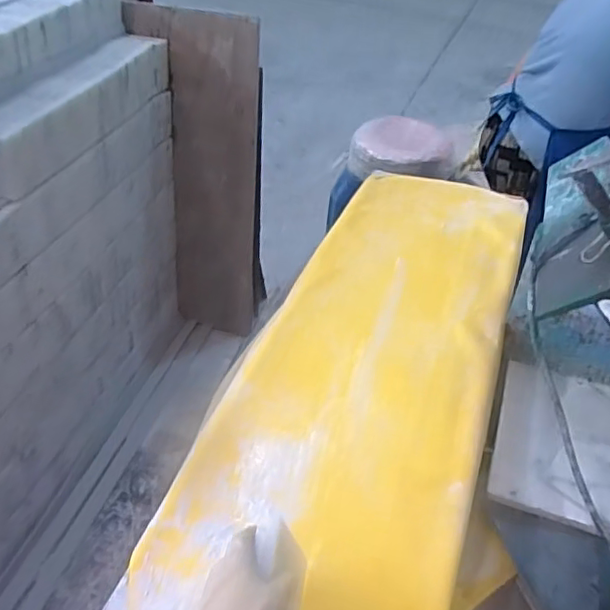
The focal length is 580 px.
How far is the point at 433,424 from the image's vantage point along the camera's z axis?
721 millimetres

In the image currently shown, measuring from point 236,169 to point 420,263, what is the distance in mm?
635

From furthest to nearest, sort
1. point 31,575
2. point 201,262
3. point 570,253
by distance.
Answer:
point 201,262 → point 31,575 → point 570,253

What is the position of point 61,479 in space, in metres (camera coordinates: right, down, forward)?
(-0.515, 0.369, 1.207)

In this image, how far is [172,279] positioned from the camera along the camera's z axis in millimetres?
1593

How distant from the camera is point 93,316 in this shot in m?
1.248

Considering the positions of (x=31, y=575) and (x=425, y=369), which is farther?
(x=31, y=575)

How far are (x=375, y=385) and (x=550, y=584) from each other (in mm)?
952

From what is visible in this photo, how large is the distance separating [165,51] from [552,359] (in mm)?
1060

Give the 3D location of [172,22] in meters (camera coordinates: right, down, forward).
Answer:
(-0.297, -0.631, 1.323)

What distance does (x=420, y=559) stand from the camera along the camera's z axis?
58.0 cm

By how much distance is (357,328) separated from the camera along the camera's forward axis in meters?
0.861

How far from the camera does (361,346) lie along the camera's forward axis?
32.86 inches

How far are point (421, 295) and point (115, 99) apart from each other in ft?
2.431

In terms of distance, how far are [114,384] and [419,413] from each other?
89.2cm

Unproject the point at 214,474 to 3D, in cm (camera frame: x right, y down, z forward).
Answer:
(-10.4, 19.5, 65.9)

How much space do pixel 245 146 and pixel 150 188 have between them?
247mm

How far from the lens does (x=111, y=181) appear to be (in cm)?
122.4

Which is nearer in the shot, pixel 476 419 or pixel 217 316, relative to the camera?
pixel 476 419

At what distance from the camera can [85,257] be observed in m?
1.185

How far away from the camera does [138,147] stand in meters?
1.305

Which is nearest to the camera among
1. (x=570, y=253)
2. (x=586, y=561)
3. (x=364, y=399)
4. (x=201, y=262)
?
(x=570, y=253)

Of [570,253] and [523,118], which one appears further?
[523,118]
